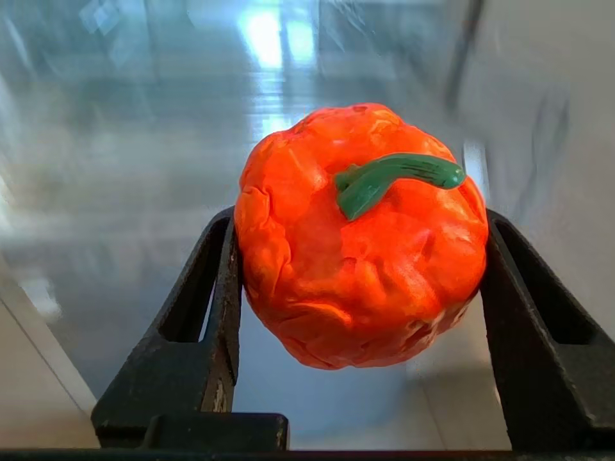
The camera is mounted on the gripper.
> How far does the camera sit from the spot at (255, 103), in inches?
21.4 in
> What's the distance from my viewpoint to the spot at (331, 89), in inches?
22.4 in
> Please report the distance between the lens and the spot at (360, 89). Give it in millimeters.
572 mm
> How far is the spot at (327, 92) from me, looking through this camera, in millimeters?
568 mm
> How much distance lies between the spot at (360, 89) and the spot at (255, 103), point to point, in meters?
0.147 m
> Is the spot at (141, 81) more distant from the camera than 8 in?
Yes
